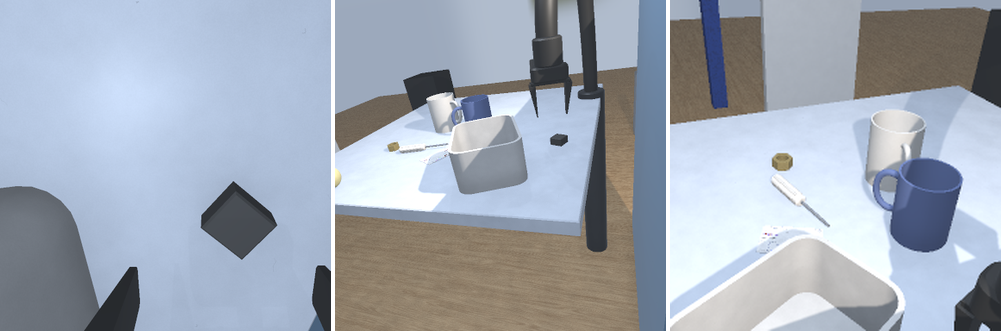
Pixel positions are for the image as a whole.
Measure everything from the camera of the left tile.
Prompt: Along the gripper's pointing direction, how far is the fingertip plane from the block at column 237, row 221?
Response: about 53 mm

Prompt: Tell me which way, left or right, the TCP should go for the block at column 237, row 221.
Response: right

